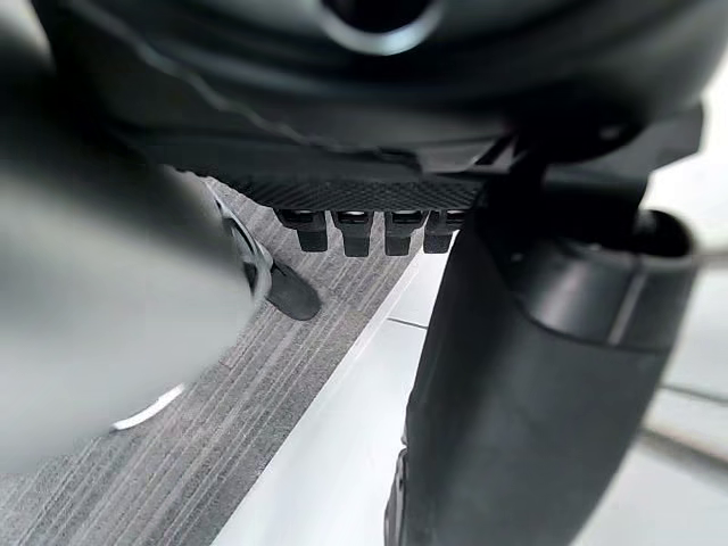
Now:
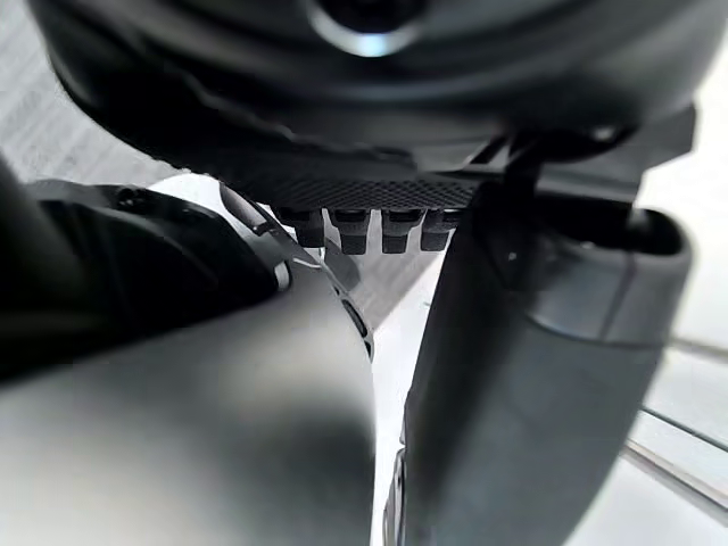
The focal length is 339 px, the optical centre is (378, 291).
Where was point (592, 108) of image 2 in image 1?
on the gripper
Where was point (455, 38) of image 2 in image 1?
on the gripper
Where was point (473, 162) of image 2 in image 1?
on the gripper
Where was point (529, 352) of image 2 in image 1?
on the gripper
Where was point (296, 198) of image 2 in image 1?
on the gripper
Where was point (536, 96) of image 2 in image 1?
on the gripper
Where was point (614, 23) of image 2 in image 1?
on the gripper
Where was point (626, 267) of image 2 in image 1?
on the gripper
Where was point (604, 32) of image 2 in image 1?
on the gripper
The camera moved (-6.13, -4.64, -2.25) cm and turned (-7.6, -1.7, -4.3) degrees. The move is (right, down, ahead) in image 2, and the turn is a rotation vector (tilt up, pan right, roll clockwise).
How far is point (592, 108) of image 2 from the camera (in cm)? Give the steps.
Same point in image 1: it moves with the camera, so can't triangulate
Depth by eye ≈ 4.5 cm
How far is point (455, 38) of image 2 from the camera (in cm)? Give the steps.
Same point in image 1: it moves with the camera, so can't triangulate
Depth by eye ≈ 4.0 cm
